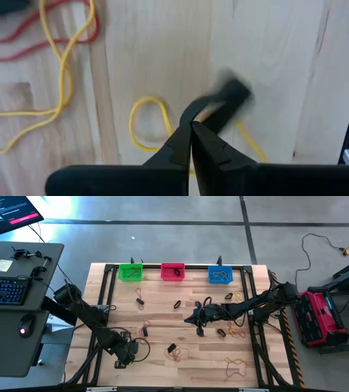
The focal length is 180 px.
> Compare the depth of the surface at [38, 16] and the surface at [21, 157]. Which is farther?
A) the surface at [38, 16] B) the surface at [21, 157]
B
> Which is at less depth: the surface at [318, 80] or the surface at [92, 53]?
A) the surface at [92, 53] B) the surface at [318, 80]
A
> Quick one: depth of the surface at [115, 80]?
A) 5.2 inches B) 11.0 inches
A
